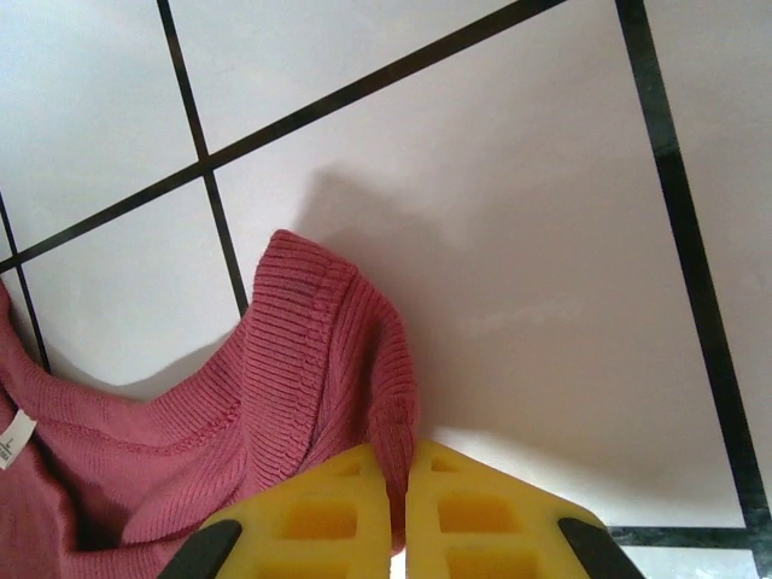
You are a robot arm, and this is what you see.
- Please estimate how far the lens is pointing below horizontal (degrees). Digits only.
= 63
